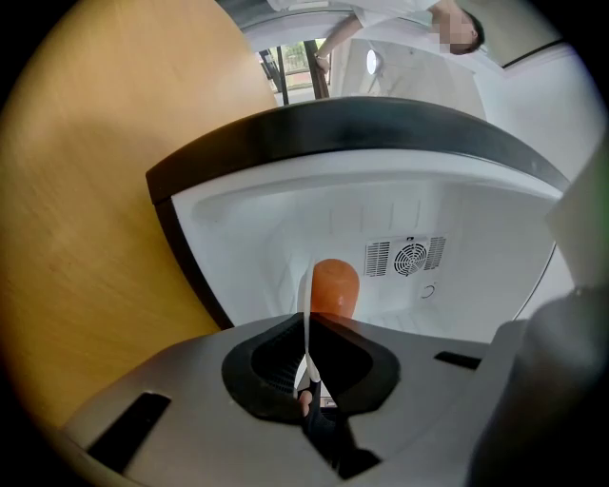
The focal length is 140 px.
Please determine how far apart the spot at pixel (x=368, y=186) and the spot at pixel (x=174, y=254) are. Measure in millimetres.
280 millimeters.
In the actual world, the plate at (x=307, y=318) is how far from the fan vent at (x=410, y=255), in millimetres?
304 millimeters.
depth from camera for the fan vent at (x=410, y=255)
Measure in millimetres.
286 millimeters.
the camera and the plate at (x=307, y=318) less than 200 millimeters apart? Yes or no?
Yes.
